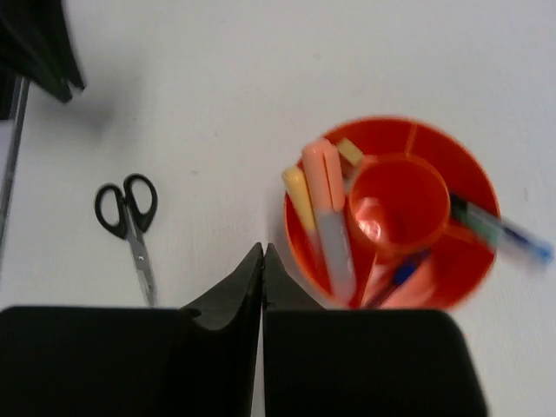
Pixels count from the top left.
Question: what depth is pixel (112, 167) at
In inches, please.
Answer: approximately 14.4 in

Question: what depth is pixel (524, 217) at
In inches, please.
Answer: approximately 12.5 in

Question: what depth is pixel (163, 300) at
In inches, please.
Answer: approximately 12.7 in

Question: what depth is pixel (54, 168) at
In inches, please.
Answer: approximately 14.6 in

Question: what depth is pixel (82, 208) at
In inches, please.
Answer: approximately 14.0 in

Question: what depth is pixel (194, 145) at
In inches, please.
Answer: approximately 14.3 in

